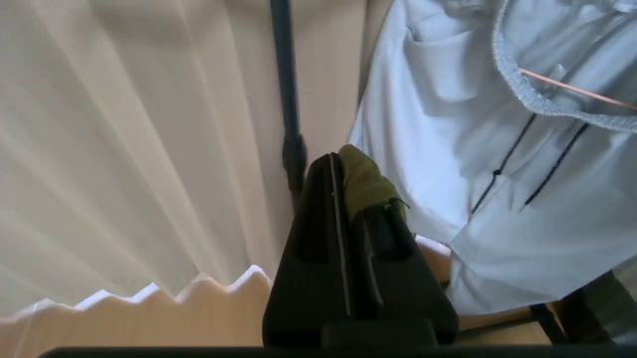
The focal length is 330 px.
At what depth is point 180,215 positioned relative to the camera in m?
0.92

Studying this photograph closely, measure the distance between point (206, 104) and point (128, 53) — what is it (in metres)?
0.17

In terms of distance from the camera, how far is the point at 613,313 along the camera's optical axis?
872mm

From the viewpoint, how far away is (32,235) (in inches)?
33.64

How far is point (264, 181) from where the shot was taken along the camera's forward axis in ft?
2.64

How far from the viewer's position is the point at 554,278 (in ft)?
1.78

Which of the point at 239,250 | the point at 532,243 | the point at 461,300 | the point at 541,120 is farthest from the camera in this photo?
the point at 239,250

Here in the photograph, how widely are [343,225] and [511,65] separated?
1.341ft

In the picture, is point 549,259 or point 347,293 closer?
point 347,293

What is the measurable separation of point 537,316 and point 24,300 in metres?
1.76

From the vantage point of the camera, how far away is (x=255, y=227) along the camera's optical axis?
101.1cm

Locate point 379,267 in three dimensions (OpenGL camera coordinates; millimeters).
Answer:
(16, -24, -86)

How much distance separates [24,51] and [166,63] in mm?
217

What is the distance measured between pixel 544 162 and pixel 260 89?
48.7 centimetres

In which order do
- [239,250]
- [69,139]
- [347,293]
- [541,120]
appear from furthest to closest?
[239,250] > [69,139] > [541,120] > [347,293]

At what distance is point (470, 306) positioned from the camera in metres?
0.81

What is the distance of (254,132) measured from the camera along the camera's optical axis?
0.68 meters

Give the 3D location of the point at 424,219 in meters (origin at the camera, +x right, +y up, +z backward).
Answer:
(0.201, -0.081, -0.620)

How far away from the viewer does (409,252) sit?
91 mm

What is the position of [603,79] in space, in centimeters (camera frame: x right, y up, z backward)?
(33.1, 11.4, -38.0)

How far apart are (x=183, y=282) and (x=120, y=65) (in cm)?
92.2

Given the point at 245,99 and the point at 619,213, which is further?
the point at 245,99

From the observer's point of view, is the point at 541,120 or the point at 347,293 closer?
the point at 347,293
